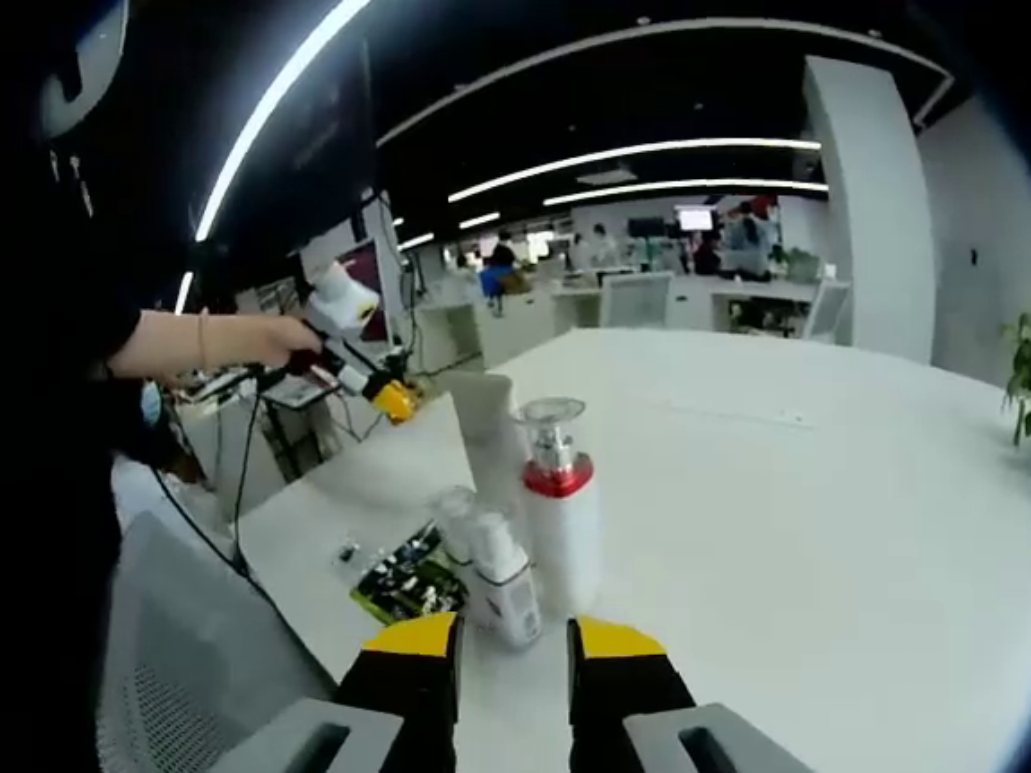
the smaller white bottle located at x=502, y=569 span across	4 cm.
